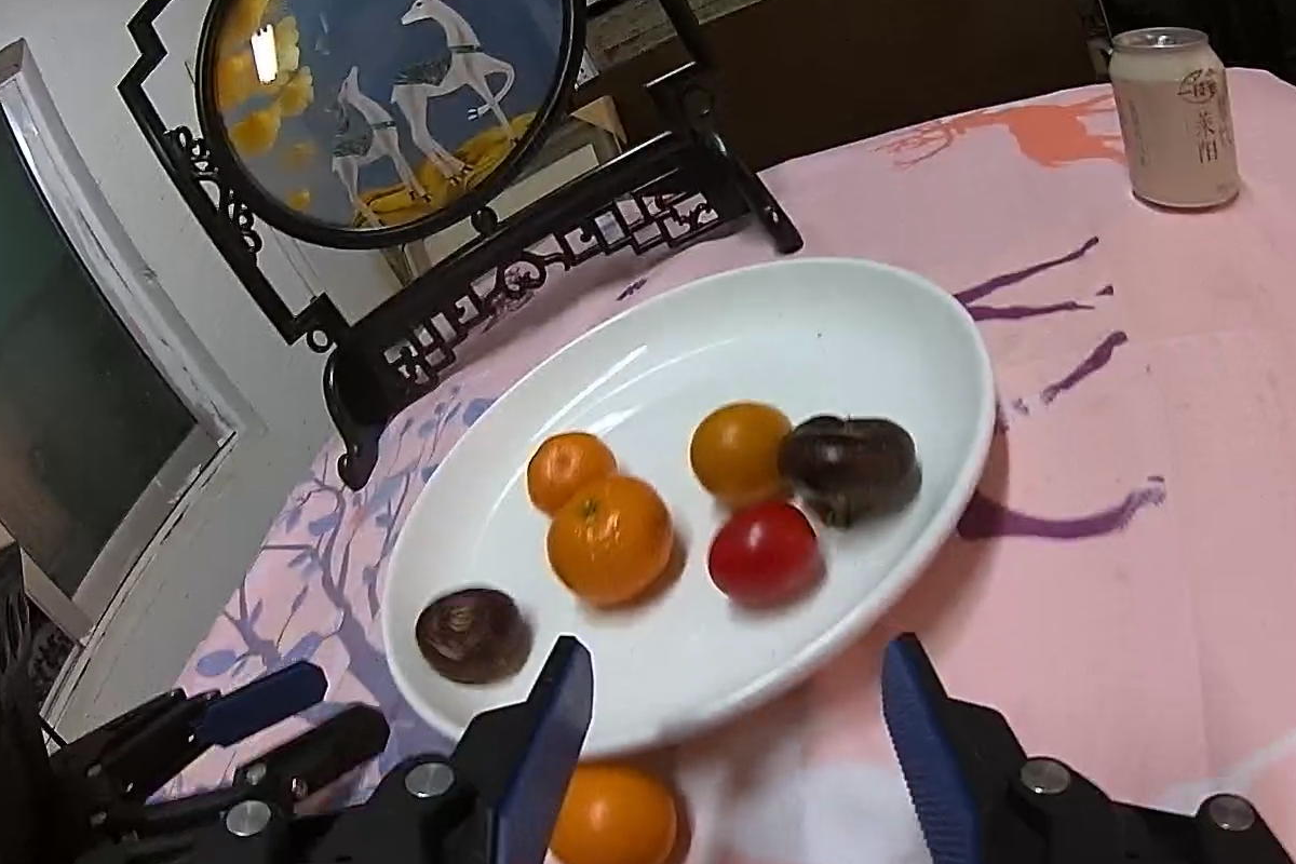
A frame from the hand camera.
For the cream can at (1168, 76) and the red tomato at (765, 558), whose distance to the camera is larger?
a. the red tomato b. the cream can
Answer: b. the cream can
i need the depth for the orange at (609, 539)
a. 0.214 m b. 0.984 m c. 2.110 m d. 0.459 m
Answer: a. 0.214 m
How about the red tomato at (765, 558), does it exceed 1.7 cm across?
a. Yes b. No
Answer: a. Yes
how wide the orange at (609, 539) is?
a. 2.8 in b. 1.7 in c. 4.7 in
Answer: b. 1.7 in
